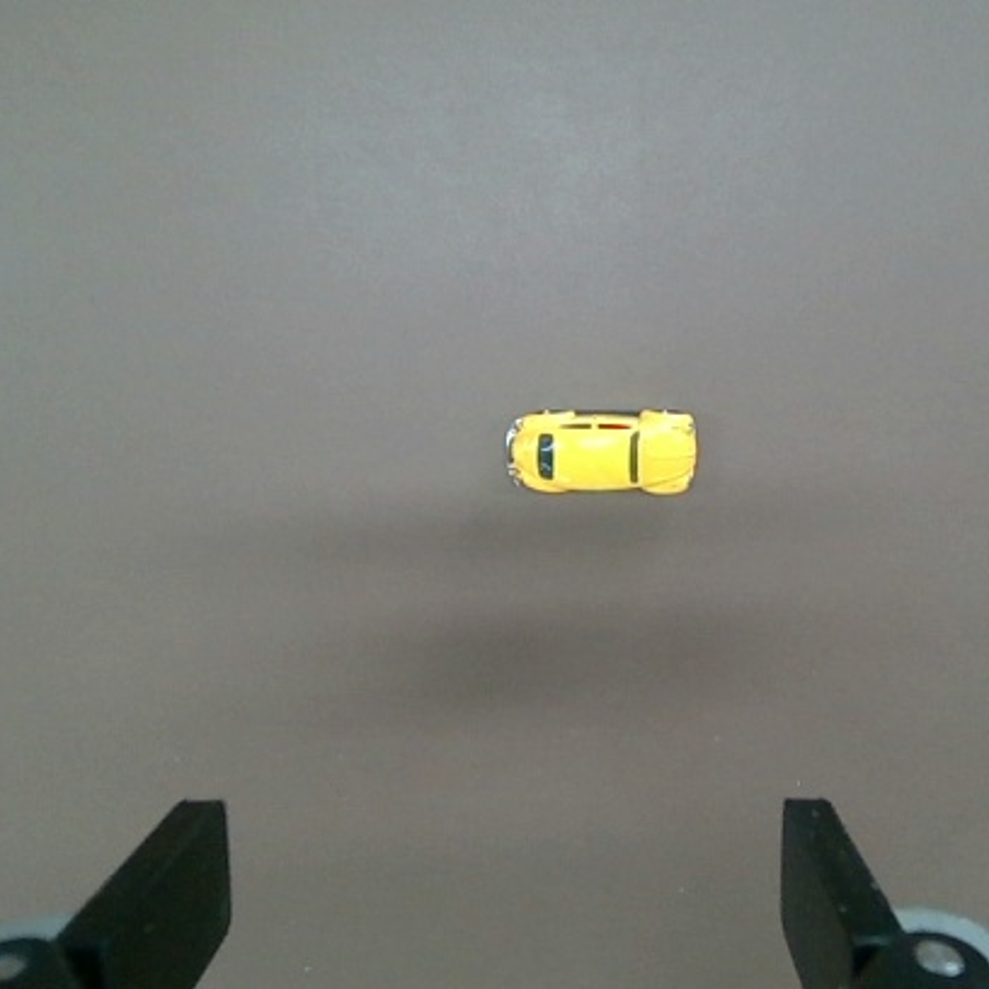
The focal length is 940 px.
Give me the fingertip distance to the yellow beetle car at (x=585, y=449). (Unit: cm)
roughly 37.0 centimetres
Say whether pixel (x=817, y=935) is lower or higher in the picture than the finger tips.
lower
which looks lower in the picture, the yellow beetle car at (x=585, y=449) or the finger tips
the finger tips
